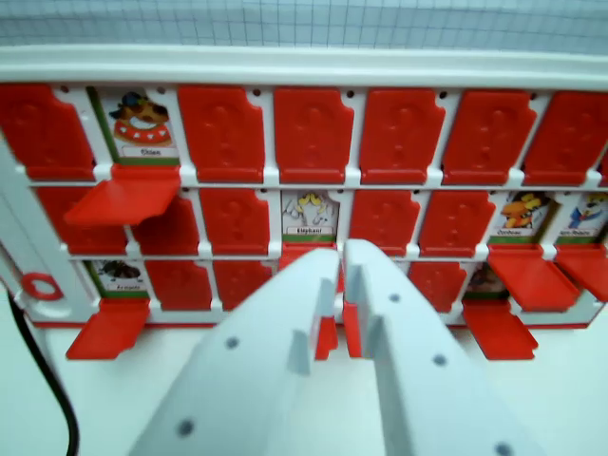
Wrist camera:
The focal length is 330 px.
<question>Which lies at the greater depth: the elephant card near (310, 214) or the worktop near (570, 399)? Return JSON.</question>
<answer>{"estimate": "worktop"}</answer>
<question>Which lies at the greater depth: the board near (304, 66) or the point at (338, 409)? Return JSON.</question>
<answer>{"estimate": "point at (338, 409)"}</answer>
<question>Which lies at the greater depth: the point at (543, 378) or the point at (88, 131)? Return JSON.</question>
<answer>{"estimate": "point at (543, 378)"}</answer>
<question>Which lies at the greater depth: the point at (274, 207) or the point at (235, 334)? Return JSON.</question>
<answer>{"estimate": "point at (274, 207)"}</answer>
<question>Which lies at the greater depth: the point at (140, 403) or the point at (439, 156)? Return JSON.</question>
<answer>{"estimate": "point at (140, 403)"}</answer>
<question>how far the worktop near (570, 399) from the board near (304, 66)
I need it in cm. Return JSON.</question>
<answer>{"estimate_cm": 23.1}</answer>
<question>I'd like to know the distance between the elephant card near (310, 214) and the point at (235, 334). I need it in cm. Return JSON.</question>
<answer>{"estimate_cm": 8.6}</answer>
